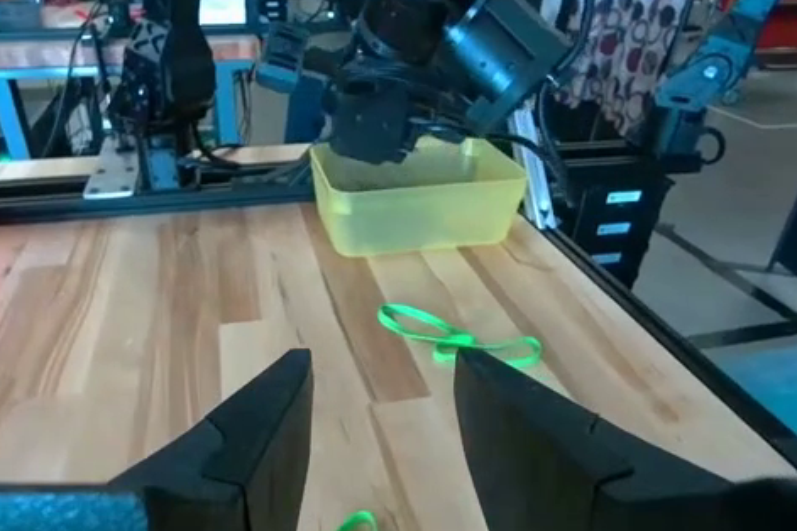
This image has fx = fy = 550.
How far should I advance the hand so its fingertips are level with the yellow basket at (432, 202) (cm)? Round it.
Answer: 38
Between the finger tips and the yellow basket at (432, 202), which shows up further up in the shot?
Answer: the yellow basket at (432, 202)
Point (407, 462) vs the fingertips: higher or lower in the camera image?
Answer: lower
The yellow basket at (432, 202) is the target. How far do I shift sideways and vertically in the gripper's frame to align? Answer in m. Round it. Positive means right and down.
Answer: 0.07, 0.04
